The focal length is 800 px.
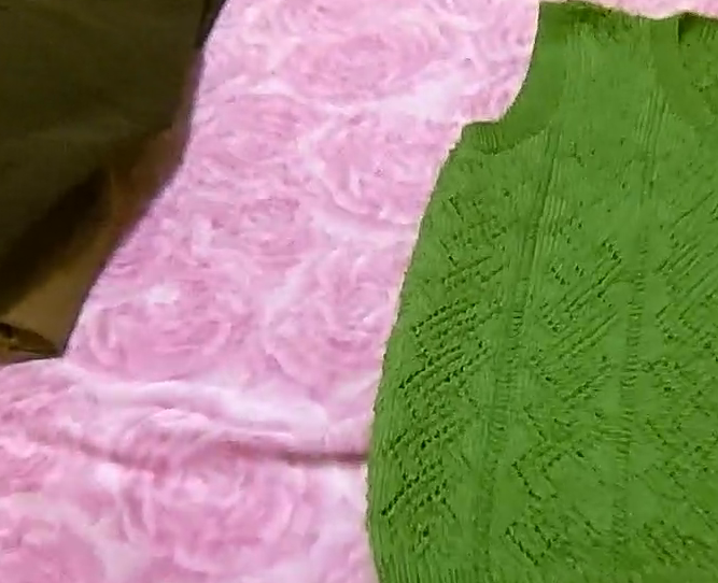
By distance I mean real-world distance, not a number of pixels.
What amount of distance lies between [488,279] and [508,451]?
121 millimetres

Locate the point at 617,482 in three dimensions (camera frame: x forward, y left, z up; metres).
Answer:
(0.375, -0.127, -0.094)

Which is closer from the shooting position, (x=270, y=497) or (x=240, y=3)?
(x=270, y=497)

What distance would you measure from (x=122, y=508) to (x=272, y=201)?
0.250 meters

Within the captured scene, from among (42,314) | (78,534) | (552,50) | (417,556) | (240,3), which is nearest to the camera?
(417,556)

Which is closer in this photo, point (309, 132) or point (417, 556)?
point (417, 556)

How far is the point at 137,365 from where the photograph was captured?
0.496 m

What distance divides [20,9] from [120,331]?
29.3 centimetres

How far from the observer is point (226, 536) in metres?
0.403

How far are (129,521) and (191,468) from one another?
0.150 ft

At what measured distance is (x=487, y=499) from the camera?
1.250ft

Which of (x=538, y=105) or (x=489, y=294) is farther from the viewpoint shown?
(x=538, y=105)

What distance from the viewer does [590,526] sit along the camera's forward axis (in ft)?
1.186

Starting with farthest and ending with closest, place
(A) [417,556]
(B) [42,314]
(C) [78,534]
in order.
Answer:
(B) [42,314] → (C) [78,534] → (A) [417,556]

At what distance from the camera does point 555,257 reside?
0.484 metres

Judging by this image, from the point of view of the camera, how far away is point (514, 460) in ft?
1.290

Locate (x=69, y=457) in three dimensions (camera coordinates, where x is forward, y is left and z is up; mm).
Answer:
(457, 178, -92)

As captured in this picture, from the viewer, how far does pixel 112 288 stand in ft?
1.791

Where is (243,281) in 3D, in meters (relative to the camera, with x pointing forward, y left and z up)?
(0.536, 0.077, 0.008)

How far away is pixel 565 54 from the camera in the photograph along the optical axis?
0.609 metres

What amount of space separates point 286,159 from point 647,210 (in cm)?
27.1

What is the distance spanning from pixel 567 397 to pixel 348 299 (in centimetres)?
15.7

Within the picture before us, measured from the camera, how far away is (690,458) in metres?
0.375
